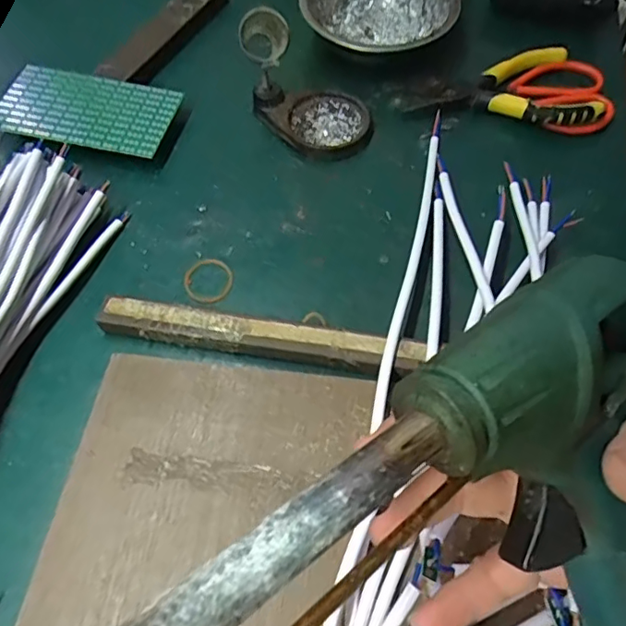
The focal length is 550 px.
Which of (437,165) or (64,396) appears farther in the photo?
(437,165)

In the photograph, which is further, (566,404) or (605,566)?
(605,566)

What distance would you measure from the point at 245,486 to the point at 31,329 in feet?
0.525

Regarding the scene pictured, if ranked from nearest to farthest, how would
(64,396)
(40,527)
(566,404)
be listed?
1. (566,404)
2. (40,527)
3. (64,396)

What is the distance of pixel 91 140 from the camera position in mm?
398

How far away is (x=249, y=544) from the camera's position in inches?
4.26

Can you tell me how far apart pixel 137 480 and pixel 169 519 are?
0.088 ft

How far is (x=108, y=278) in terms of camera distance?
360mm

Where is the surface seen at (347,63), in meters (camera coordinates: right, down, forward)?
(0.029, -0.205, 0.446)

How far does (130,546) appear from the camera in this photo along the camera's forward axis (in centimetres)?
27.4

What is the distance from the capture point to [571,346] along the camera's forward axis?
0.464 ft

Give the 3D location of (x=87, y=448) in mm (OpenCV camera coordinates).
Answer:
(-118, 71, 297)

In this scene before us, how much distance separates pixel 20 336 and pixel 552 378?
0.297 m

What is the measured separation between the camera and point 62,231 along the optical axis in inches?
13.90

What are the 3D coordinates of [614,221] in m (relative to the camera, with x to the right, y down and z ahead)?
(0.210, -0.064, 0.373)

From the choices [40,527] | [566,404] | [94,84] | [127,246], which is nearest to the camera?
[566,404]

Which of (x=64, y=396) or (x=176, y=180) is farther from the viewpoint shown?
(x=176, y=180)

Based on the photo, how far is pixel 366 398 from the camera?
31.0 cm

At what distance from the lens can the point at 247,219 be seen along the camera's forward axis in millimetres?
382

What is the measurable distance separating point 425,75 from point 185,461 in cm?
34.3

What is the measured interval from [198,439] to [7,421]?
0.357ft

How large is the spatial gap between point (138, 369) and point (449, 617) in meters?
0.204

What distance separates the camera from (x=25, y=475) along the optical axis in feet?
0.990
